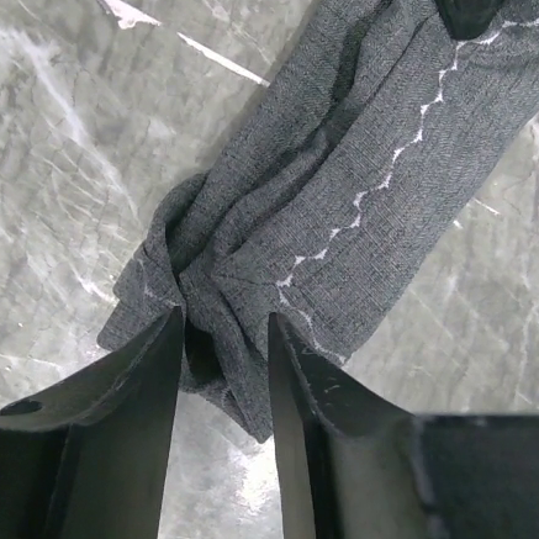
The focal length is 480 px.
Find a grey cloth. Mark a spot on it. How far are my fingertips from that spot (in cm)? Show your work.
Where the fingertips would meet: at (224, 323), depth: about 14.9 cm
Grey cloth: at (386, 120), depth: about 18.0 cm
Ahead = object depth - fingertip depth = 18.0 - 14.9 = 3.1 cm
Right of the fingertips: about 5.9 cm
Down from the fingertips: about -7.2 cm
Distance = sqrt(ahead^2 + right^2 + down^2) = sqrt(3.1^2 + 5.9^2 + (-7.2)^2) = 9.8 cm
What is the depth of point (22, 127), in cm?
19.4
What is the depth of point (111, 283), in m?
0.200
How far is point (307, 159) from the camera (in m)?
0.184
